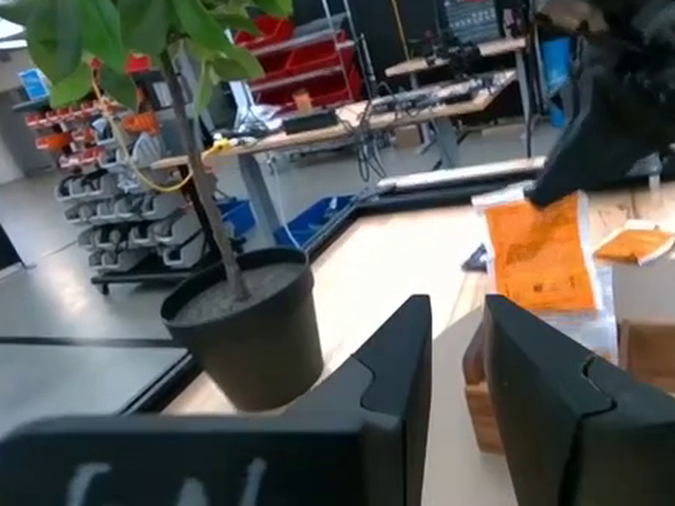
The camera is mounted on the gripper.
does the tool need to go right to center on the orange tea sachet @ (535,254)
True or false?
true

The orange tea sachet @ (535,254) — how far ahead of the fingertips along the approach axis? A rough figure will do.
18 centimeters

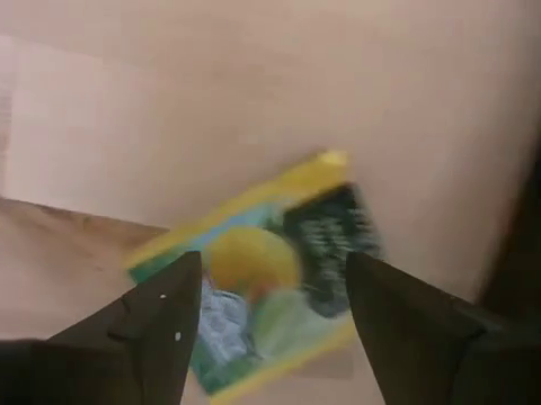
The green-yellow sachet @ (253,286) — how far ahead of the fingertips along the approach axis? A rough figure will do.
1 centimeter

